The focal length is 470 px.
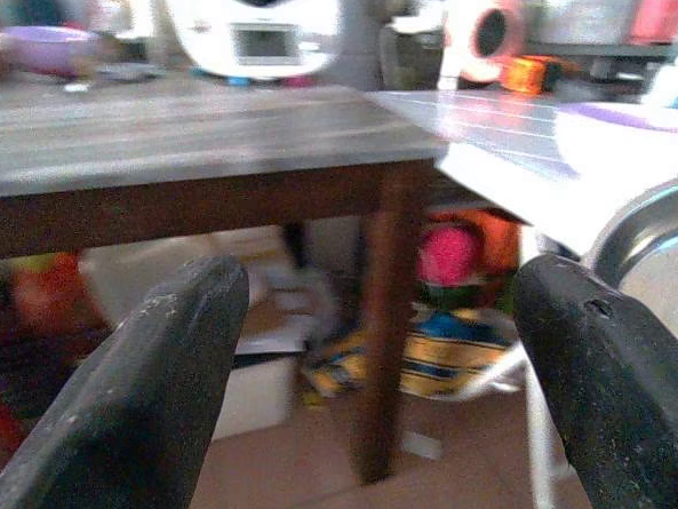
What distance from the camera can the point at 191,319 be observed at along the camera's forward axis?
73 mm

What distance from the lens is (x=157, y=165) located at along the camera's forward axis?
1.495 ft

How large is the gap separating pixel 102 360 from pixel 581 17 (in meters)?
1.10

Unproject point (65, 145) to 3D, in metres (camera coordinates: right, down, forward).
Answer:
(-0.288, -0.115, 0.498)

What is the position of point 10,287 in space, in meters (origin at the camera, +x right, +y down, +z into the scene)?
(-0.694, 0.070, 1.002)

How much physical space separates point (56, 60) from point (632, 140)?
863mm

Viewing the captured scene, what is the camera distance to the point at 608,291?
79mm

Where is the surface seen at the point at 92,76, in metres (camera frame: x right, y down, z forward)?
(-0.423, -0.306, 0.807)

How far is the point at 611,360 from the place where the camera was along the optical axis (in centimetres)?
6.6

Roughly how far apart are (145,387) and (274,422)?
1.06m

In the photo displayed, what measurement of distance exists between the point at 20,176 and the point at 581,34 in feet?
3.28

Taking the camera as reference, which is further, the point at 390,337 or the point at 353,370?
the point at 353,370

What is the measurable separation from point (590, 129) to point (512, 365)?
523 millimetres

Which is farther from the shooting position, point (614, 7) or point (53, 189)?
point (614, 7)

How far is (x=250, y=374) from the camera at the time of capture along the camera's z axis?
0.93 m

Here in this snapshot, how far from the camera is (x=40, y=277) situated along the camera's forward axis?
0.97 metres

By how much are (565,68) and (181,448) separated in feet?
3.16

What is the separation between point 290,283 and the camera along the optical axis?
1.07m

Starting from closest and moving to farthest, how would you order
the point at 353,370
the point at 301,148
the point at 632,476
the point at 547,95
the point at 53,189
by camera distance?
the point at 632,476 < the point at 53,189 < the point at 301,148 < the point at 547,95 < the point at 353,370

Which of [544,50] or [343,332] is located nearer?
[544,50]

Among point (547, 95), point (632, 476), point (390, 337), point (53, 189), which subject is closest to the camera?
point (632, 476)

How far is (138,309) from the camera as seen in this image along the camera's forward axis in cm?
7.3

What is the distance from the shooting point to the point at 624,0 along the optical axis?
36.17 inches
